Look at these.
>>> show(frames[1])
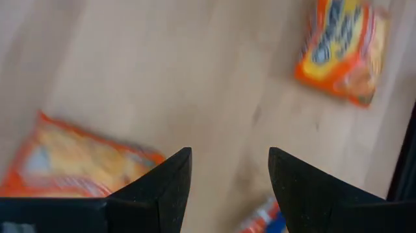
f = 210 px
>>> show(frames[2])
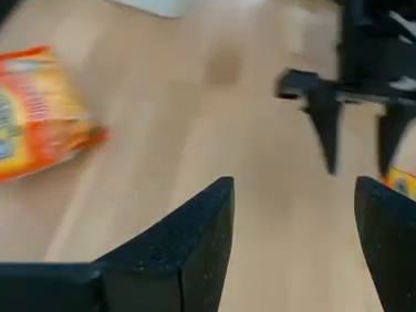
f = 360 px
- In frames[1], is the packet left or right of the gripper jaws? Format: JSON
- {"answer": "right"}
